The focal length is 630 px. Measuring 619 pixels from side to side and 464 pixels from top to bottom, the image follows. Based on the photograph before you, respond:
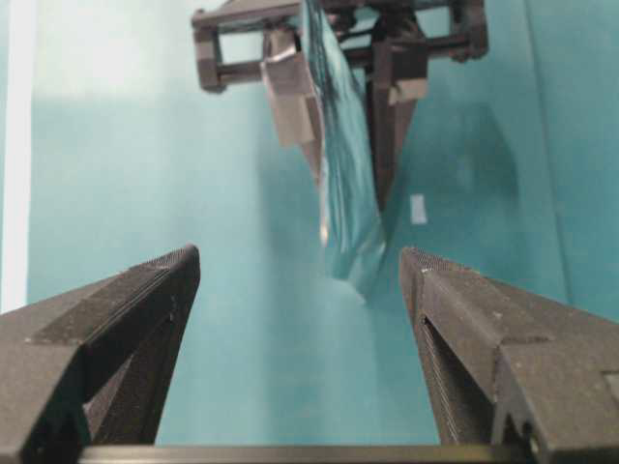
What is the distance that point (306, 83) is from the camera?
12.05 inches

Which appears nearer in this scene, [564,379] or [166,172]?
[564,379]

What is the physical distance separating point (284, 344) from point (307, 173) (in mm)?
107

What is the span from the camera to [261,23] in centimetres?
29.9

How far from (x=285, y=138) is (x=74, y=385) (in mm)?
237

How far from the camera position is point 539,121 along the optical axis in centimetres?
39.6

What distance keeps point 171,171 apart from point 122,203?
37 millimetres

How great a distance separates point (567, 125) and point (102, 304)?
359 millimetres

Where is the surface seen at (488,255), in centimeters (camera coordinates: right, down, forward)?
(11.1, 0.9, 38.2)

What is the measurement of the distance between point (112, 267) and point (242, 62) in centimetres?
15.6

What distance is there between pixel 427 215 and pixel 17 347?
322 millimetres

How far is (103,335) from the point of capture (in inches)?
3.95

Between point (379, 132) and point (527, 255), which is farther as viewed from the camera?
point (527, 255)

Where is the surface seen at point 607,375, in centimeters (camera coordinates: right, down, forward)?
(3.8, 1.7, 7.9)

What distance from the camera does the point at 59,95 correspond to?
410mm

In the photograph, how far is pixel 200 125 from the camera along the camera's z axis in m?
0.403

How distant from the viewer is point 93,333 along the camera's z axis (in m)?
0.097

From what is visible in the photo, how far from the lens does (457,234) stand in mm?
385

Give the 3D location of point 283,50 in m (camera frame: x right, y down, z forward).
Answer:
(-0.011, -0.093, 0.307)

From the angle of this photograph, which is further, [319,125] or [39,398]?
[319,125]

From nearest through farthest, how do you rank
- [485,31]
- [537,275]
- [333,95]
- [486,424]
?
[486,424], [333,95], [485,31], [537,275]

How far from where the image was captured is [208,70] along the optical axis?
30.8 cm

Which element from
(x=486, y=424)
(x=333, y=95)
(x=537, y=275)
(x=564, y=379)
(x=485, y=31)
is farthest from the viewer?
(x=537, y=275)
